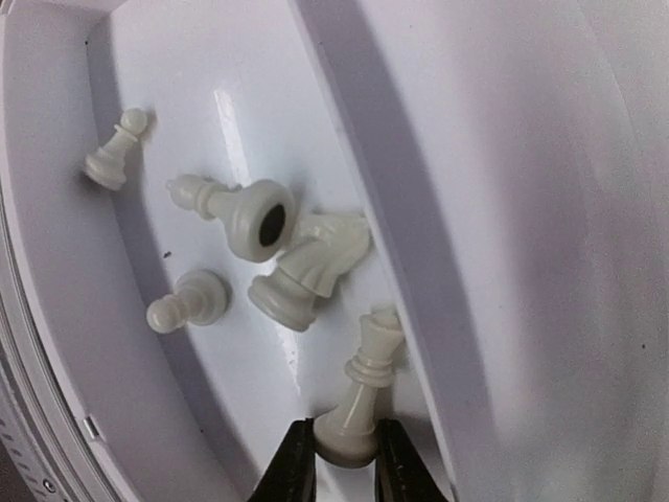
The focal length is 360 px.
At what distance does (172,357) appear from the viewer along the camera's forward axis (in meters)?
0.10

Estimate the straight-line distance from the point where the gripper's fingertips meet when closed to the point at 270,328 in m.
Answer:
0.04

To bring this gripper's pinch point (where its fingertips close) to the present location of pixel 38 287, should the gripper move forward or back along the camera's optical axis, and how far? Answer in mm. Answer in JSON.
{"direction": "back", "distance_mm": 27}

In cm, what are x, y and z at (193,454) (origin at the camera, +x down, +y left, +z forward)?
(6.7, 4.7, 9.5)

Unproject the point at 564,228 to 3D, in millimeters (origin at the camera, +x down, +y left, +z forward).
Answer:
(-5, -59, 81)

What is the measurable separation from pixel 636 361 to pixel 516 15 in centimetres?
11.0

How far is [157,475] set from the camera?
7.8cm

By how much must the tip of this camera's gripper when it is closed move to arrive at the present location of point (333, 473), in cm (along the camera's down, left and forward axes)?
(1.7, 0.4, 0.6)

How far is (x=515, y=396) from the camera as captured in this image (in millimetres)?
88

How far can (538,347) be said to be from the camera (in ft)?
0.28

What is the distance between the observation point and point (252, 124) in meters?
0.09

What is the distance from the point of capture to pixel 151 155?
0.09 meters

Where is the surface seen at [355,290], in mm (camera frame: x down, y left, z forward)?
(10, -4, 89)

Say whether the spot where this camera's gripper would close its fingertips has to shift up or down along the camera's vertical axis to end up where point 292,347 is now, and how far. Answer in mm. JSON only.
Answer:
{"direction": "up", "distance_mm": 27}

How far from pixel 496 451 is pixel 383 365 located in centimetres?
5.1

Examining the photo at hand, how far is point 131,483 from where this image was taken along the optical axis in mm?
69

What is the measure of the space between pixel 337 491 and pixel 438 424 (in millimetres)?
44

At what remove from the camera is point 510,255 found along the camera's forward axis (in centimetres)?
8.4

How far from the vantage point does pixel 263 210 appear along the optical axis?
0.08 metres

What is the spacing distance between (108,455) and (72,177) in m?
0.08

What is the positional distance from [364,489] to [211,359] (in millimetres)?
65

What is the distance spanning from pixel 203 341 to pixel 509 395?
0.299 feet
